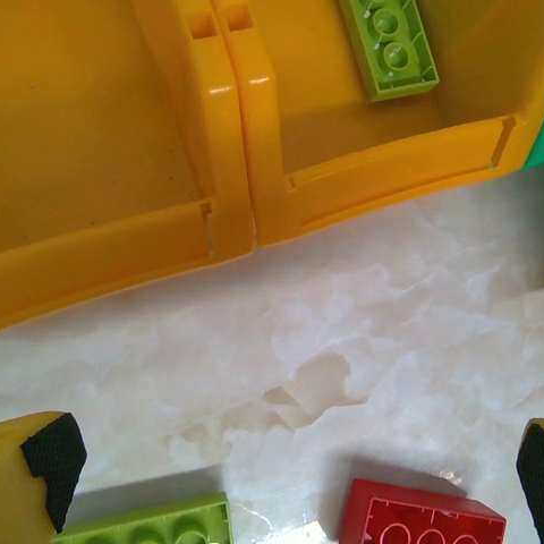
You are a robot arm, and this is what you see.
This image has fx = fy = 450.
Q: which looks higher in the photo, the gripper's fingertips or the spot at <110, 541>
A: In the photo, the gripper's fingertips appear higher than the spot at <110, 541>.
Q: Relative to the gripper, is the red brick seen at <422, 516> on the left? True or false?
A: false
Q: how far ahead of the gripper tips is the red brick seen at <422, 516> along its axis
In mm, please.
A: The red brick seen at <422, 516> is 51 mm ahead.
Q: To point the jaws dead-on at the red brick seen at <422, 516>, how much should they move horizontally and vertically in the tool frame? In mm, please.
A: To center the red brick seen at <422, 516> on the tool axis, the gripper moves 51 mm to the right and 97 mm down.
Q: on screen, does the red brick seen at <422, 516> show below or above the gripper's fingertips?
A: In the image, the red brick seen at <422, 516> is below the gripper's fingertips.
